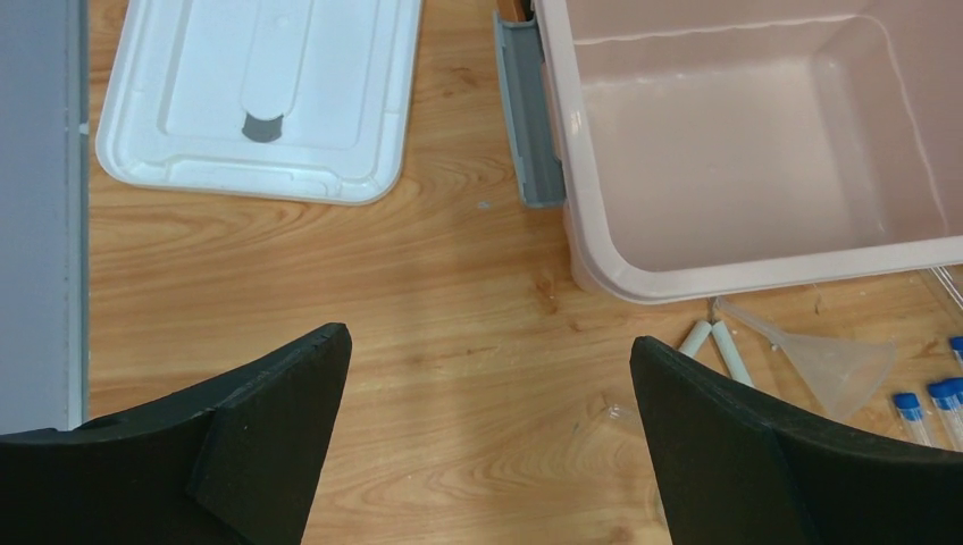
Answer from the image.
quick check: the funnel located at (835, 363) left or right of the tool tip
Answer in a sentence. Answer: I'd say right.
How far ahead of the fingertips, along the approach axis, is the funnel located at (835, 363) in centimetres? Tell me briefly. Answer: Close to 10.0 centimeters.
